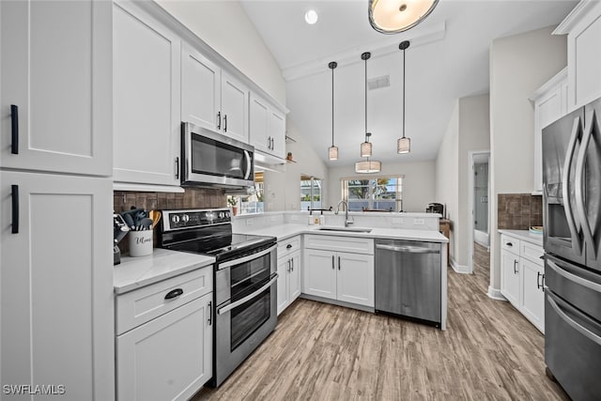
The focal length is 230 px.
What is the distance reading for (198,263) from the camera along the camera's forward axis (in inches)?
53.9

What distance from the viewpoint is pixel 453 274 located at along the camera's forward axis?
13.0ft

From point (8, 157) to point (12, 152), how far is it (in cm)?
2

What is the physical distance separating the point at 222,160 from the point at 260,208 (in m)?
1.85

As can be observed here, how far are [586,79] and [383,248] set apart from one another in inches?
77.5

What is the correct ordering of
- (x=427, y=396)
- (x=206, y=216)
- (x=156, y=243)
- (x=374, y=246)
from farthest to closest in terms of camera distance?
(x=374, y=246) → (x=206, y=216) → (x=156, y=243) → (x=427, y=396)

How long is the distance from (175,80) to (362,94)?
3.65 m

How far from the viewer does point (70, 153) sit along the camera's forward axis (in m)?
0.86

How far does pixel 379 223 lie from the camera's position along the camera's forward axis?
3.08 meters

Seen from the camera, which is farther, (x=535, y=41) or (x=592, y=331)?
(x=535, y=41)

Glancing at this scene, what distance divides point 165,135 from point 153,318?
1112mm

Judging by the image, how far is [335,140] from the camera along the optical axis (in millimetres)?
6289

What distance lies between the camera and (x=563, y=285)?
140 centimetres

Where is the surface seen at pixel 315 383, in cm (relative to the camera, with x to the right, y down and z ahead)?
(11, 127, 160)

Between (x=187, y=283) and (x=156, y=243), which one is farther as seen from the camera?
(x=156, y=243)

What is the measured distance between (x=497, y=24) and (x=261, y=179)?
11.9 feet

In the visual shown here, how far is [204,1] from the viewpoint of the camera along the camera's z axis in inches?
89.7

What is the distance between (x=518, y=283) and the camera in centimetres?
248

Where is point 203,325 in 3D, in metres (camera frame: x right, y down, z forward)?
(-0.60, 0.77, 1.43)

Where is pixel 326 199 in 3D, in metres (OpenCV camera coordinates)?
(0.94, -0.03, 8.39)

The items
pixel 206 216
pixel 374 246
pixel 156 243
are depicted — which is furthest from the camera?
pixel 374 246

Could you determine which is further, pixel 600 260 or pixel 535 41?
pixel 535 41

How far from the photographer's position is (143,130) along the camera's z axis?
1414mm
